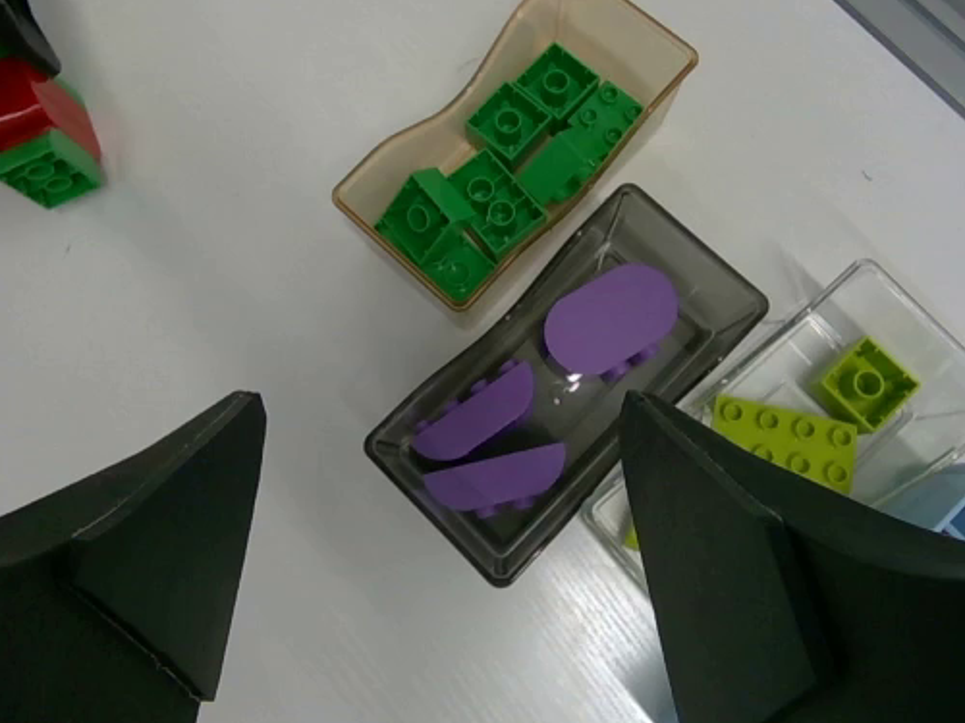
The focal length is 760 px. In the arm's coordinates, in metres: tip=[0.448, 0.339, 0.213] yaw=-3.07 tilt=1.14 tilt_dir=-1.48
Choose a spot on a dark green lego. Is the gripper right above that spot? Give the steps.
Dark green lego: pixel (47, 168)
Where the gripper would land: (471, 470)
Offset right in the image: about -0.205 m
Offset up in the image: about 0.147 m
Image right, in the arm's axes = (cos(yaw), sin(yaw)) = (cos(-3.07), sin(-3.07)) = (-0.997, -0.072)
Image up, in the arm's axes = (-sin(yaw), cos(yaw)) = (0.072, -0.997)
Move = offset right * image right + offset up * image up = -0.205 * (-0.997, -0.072) + 0.147 * (0.072, -0.997) = (0.215, -0.132) m
Target = tip + move = (0.448, 0.339) + (0.215, -0.132) = (0.663, 0.207) m
Length of the move = sqrt(0.215^2 + (-0.132)^2) = 0.252 m
Lined up (within 0.02 m)? 0.252 >= 0.02, so no
